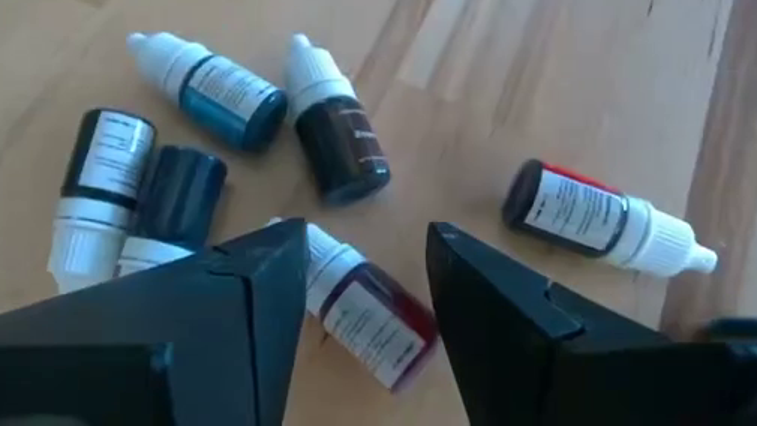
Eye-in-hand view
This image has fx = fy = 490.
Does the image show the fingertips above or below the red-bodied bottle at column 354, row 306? In the image, the fingertips are above the red-bodied bottle at column 354, row 306.
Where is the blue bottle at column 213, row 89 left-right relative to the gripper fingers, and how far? From here, 4.0 centimeters to the left.
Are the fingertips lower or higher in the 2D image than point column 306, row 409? In the 2D image, the fingertips appear higher than point column 306, row 409.
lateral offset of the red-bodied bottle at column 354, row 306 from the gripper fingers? It's 0.4 centimeters to the left.
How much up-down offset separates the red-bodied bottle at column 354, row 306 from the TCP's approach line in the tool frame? 1.3 centimeters down in the tool frame.
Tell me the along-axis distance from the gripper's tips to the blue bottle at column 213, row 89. Around 2.8 centimeters forward.
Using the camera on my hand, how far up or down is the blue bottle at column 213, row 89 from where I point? The blue bottle at column 213, row 89 is 2.8 centimeters up.
